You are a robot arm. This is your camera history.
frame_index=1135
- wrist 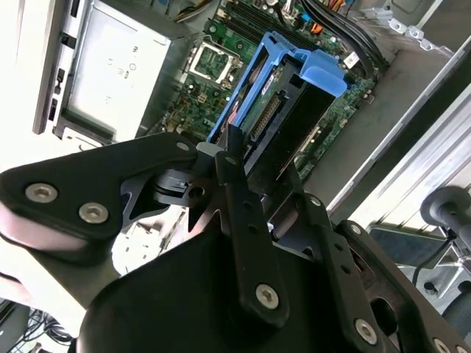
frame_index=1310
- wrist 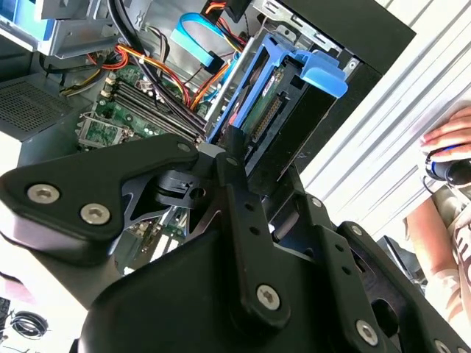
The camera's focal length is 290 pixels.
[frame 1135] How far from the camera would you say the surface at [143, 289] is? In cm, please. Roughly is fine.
~6 centimeters
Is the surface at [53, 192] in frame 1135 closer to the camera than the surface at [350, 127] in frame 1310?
yes
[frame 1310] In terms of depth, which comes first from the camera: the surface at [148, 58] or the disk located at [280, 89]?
the disk located at [280, 89]
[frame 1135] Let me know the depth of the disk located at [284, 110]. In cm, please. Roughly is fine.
~13 centimeters
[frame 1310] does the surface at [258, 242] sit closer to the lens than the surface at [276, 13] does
yes
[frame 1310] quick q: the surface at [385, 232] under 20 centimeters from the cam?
no
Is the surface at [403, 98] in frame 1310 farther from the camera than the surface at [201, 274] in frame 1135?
yes
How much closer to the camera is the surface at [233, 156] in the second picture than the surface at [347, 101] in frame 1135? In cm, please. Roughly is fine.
30 centimeters
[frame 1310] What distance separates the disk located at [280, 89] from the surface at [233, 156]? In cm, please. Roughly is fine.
~4 centimeters
